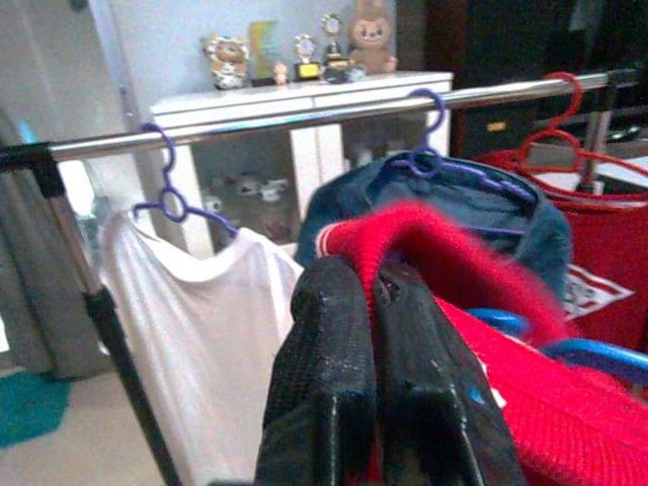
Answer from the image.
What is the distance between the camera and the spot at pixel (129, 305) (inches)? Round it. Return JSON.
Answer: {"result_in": 21}
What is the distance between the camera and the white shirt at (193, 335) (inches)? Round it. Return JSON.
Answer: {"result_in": 21}
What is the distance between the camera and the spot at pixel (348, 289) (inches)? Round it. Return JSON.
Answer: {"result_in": 3}
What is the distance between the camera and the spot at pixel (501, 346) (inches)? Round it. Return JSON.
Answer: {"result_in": 4}
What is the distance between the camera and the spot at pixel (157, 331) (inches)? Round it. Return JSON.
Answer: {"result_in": 22}
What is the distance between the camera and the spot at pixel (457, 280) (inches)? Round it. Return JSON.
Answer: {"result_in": 4}
